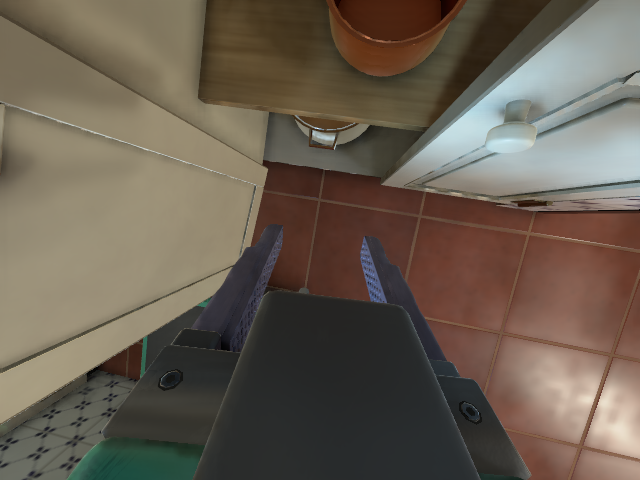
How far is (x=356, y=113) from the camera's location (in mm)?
372

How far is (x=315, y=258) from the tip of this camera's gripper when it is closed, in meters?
0.638

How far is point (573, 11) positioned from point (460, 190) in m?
0.534

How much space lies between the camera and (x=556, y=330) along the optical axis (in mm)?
743

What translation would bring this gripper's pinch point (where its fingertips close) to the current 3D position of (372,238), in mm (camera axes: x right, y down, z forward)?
(34, -2, -8)

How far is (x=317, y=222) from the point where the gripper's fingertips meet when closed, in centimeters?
62.4

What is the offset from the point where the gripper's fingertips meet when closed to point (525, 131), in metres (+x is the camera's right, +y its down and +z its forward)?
(0.141, -0.076, -0.005)

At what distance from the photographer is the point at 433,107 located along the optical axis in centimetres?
35.9

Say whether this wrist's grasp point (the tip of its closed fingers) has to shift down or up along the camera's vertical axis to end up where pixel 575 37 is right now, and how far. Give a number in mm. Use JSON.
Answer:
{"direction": "up", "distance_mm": 98}

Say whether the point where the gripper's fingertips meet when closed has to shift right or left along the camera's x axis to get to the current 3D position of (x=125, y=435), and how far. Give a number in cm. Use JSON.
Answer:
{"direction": "left", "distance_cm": 3.6}

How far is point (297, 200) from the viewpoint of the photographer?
789 mm

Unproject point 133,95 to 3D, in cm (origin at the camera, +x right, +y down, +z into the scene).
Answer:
(-21.1, -16.3, 26.7)

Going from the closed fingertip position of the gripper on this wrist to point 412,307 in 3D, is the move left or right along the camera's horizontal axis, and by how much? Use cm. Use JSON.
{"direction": "right", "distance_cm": 3.8}

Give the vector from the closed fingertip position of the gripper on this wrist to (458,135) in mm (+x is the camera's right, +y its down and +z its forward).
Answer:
(145, -111, 81)

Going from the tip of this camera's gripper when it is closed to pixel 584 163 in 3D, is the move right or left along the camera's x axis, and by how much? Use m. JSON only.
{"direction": "right", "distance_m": 0.306}

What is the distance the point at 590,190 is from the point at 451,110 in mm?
345

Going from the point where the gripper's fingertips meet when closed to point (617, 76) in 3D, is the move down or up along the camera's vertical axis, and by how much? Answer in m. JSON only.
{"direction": "up", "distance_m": 0.093}

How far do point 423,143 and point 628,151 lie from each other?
18.4 cm

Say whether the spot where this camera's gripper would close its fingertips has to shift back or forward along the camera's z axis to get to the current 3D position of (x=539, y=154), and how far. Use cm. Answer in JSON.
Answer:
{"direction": "forward", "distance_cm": 10.1}

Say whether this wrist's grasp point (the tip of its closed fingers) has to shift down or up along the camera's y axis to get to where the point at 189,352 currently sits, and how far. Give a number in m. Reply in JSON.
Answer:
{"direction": "down", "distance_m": 0.027}
